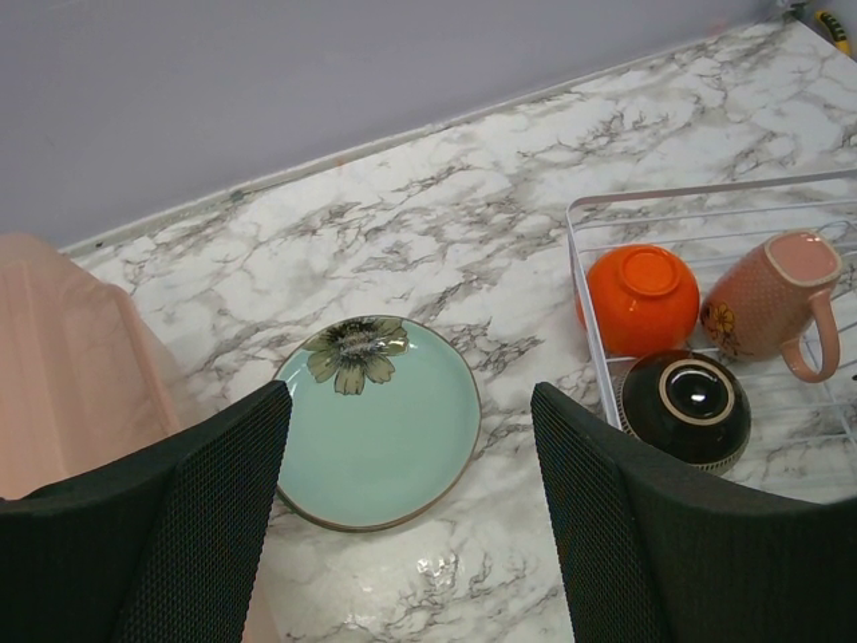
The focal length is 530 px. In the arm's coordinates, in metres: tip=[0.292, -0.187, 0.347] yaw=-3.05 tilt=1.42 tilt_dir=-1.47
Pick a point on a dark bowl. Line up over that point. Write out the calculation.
Dark bowl: at (683, 402)
Spot straight below the gripper: (460, 556)
Offset right in the image ≈ 0.173 m
Offset up in the image ≈ 0.092 m
Image right, in the arm's axes = (cos(yaw), sin(yaw)) = (cos(-3.05), sin(-3.05)) = (-0.996, -0.091)
Image up, in the arm's axes = (-sin(yaw), cos(yaw)) = (0.091, -0.996)
Move = offset right × image right + offset up × image up = 0.173 × (-0.996, -0.091) + 0.092 × (0.091, -0.996) = (-0.164, -0.107) m
Target = tip + move = (0.292, -0.187) + (-0.164, -0.107) = (0.128, -0.294) m
Distance to move = √((-0.164)² + (-0.107)²) = 0.196 m
Lined up already (within 0.02 m)? 0.196 ≥ 0.02, so no
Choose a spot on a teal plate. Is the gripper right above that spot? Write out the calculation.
Teal plate: at (384, 395)
Spot straight below the gripper: (460, 556)
Offset right in the image ≈ -0.065 m
Offset up in the image ≈ 0.138 m
Image right, in the arm's axes = (cos(yaw), sin(yaw)) = (cos(-3.05), sin(-3.05)) = (-0.996, -0.091)
Image up, in the arm's axes = (-sin(yaw), cos(yaw)) = (0.091, -0.996)
Move = offset right × image right + offset up × image up = -0.065 × (-0.996, -0.091) + 0.138 × (0.091, -0.996) = (0.077, -0.132) m
Target = tip + move = (0.292, -0.187) + (0.077, -0.132) = (0.369, -0.319) m
Distance to move = √(0.077² + (-0.132)²) = 0.153 m
Lined up (within 0.02 m)? 0.153 ≥ 0.02, so no
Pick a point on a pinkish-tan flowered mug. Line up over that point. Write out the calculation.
Pinkish-tan flowered mug: at (763, 304)
Spot straight below the gripper: (460, 556)
Offset right in the image ≈ 0.248 m
Offset up in the image ≈ 0.164 m
Image right, in the arm's axes = (cos(yaw), sin(yaw)) = (cos(-3.05), sin(-3.05)) = (-0.996, -0.091)
Image up, in the arm's axes = (-sin(yaw), cos(yaw)) = (0.091, -0.996)
Move = offset right × image right + offset up × image up = 0.248 × (-0.996, -0.091) + 0.164 × (0.091, -0.996) = (-0.232, -0.186) m
Target = tip + move = (0.292, -0.187) + (-0.232, -0.186) = (0.060, -0.373) m
Distance to move = √((-0.232)² + (-0.186)²) = 0.297 m
Lined up already (within 0.02 m)? 0.297 ≥ 0.02, so no
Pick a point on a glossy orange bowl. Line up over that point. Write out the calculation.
Glossy orange bowl: at (644, 291)
Spot straight below the gripper: (460, 556)
Offset right in the image ≈ 0.166 m
Offset up in the image ≈ 0.195 m
Image right, in the arm's axes = (cos(yaw), sin(yaw)) = (cos(-3.05), sin(-3.05)) = (-0.996, -0.091)
Image up, in the arm's axes = (-sin(yaw), cos(yaw)) = (0.091, -0.996)
Move = offset right × image right + offset up × image up = 0.166 × (-0.996, -0.091) + 0.195 × (0.091, -0.996) = (-0.148, -0.209) m
Target = tip + move = (0.292, -0.187) + (-0.148, -0.209) = (0.144, -0.396) m
Distance to move = √((-0.148)² + (-0.209)²) = 0.256 m
Lined up already (within 0.02 m)? 0.256 ≥ 0.02, so no
